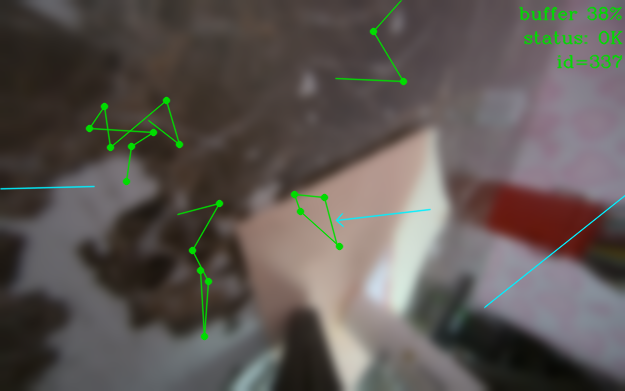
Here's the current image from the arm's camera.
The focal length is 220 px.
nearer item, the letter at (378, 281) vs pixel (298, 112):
pixel (298, 112)
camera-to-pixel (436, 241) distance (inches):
8
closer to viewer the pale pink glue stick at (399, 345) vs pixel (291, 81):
pixel (291, 81)
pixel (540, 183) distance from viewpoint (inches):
19
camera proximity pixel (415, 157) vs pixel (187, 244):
pixel (187, 244)
